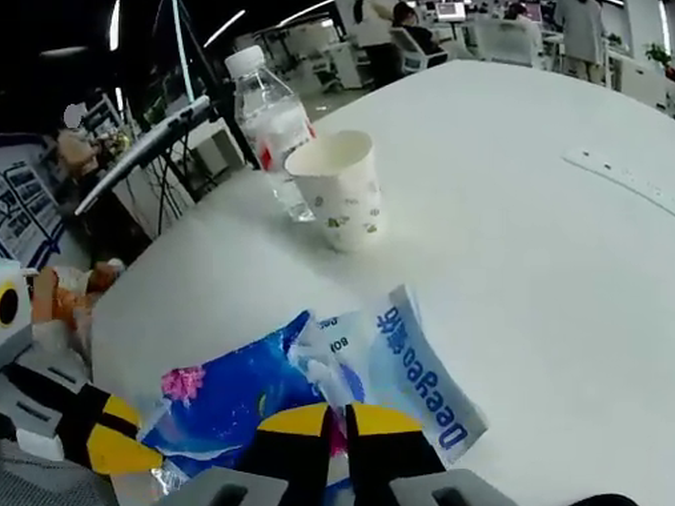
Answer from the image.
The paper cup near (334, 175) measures 5 centimeters across.
